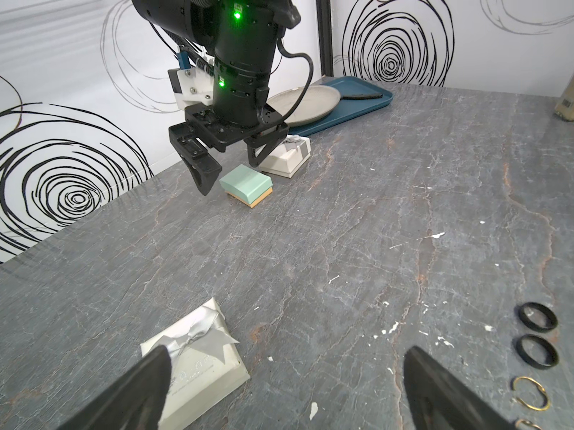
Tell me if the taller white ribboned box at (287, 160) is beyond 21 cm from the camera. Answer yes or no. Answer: yes
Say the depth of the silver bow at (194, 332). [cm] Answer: 21.7 cm
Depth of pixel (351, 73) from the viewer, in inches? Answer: 30.4 in
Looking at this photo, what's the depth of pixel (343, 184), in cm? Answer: 38.8 cm
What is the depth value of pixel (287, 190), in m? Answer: 0.405 m
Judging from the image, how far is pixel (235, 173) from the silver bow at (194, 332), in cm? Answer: 25.6 cm
